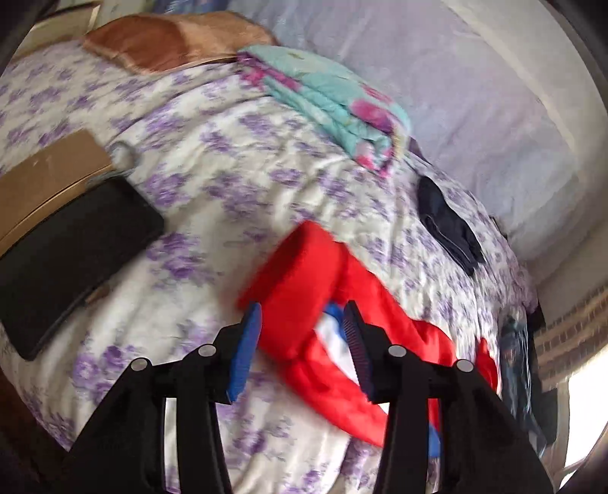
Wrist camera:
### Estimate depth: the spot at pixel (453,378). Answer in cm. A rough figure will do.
Around 6 centimeters.

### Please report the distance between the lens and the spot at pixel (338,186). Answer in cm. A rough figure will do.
35 centimeters.

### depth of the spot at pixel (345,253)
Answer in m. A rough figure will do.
About 0.19 meters from the camera.

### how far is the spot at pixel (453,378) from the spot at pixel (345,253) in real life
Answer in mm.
Roughly 138 millimeters in a straight line.

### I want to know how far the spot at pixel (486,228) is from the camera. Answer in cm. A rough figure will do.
Looks like 68 centimeters.

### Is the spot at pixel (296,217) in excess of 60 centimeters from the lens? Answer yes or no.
no

